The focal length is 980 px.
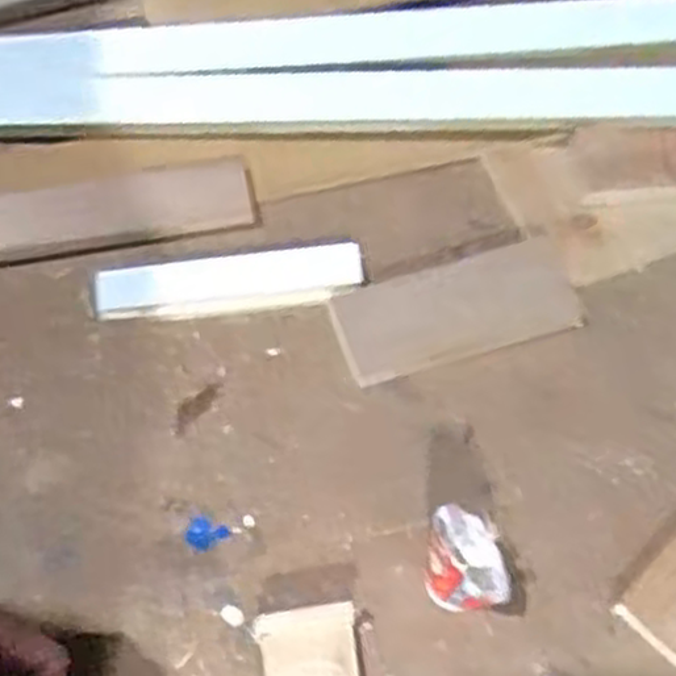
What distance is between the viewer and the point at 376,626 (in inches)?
25.37

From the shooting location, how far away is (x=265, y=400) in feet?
2.373

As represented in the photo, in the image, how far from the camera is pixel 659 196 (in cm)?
79.3

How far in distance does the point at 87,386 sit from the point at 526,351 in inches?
12.99

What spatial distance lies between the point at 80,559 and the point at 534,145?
1.557 feet

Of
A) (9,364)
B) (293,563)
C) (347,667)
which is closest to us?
(347,667)

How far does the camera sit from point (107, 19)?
0.862 meters

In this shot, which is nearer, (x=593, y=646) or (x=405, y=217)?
(x=593, y=646)

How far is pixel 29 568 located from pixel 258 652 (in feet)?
0.559

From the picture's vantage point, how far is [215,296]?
753mm

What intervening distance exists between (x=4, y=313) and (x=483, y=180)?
0.393 metres

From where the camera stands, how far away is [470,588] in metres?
0.597

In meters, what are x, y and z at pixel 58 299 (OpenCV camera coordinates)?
(-0.219, -0.030, 0.763)

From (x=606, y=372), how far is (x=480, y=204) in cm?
17.2

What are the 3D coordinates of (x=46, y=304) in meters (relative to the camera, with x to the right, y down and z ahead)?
(-0.228, -0.026, 0.763)

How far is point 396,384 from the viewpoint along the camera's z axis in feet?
2.400

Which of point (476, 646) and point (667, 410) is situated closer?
point (476, 646)

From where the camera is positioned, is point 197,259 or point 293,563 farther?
point 197,259

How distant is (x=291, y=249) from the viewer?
0.771 metres

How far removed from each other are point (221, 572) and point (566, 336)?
30.9cm

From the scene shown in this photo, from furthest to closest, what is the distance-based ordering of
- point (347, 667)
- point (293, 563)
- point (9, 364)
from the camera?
point (9, 364), point (293, 563), point (347, 667)

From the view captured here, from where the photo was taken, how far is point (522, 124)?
79.8cm

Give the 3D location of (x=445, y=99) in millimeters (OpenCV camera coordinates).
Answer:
(84, -186, 791)
